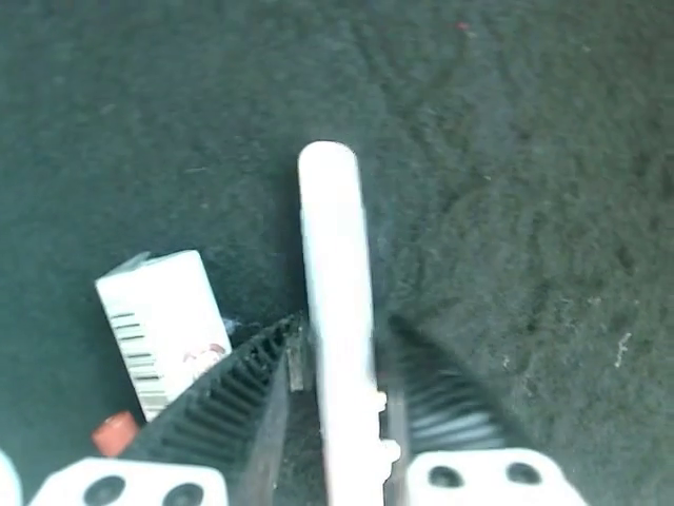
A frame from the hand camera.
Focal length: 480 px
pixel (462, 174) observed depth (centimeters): 14.7
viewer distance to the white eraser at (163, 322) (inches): 5.4
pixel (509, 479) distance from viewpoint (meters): 0.075
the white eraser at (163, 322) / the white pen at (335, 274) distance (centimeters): 5.1
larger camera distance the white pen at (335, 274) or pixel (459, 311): pixel (459, 311)
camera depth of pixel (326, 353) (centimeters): 13.1
